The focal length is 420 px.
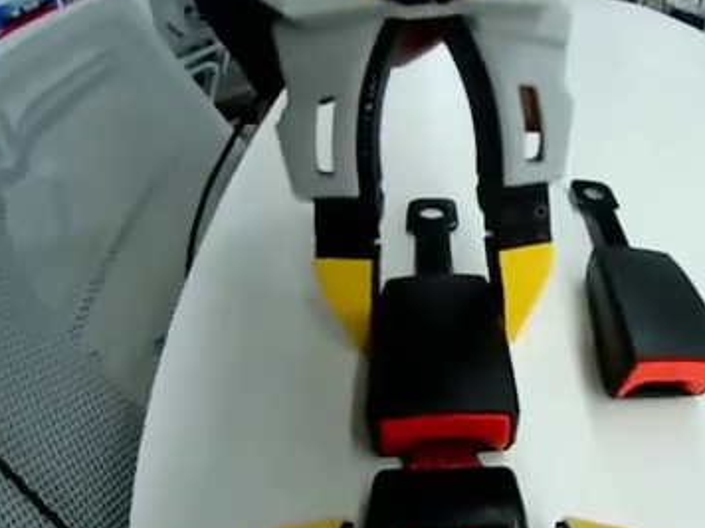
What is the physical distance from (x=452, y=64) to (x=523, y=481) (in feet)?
1.48

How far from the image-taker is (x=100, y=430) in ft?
0.58

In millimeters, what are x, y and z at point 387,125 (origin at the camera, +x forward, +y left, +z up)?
(330, -24, 114)

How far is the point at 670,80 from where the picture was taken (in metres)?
0.41

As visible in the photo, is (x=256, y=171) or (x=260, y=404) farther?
(x=256, y=171)

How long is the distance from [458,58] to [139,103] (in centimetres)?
24.8

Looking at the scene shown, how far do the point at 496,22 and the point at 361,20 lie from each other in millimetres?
41

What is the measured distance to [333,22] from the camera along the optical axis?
11.3 centimetres

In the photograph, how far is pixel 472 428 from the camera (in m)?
0.12

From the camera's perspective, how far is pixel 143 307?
246mm

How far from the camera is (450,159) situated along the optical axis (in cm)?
27.7

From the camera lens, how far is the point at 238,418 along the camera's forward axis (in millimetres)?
162

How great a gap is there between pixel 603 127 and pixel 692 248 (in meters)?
0.16

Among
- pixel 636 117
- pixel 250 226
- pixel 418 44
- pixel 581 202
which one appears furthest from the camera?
pixel 636 117

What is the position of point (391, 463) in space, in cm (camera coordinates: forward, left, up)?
(13.7, -1.2, -7.1)

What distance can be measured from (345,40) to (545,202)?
0.286 ft

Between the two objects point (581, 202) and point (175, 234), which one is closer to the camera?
point (581, 202)

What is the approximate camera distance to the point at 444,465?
120mm

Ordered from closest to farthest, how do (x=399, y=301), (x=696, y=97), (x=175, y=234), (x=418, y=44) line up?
(x=418, y=44) < (x=399, y=301) < (x=175, y=234) < (x=696, y=97)

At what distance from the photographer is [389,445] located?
0.13 meters

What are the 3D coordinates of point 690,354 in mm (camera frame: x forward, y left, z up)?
(115, -123, -29)

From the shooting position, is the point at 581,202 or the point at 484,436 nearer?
the point at 484,436

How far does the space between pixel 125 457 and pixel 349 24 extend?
0.21 m
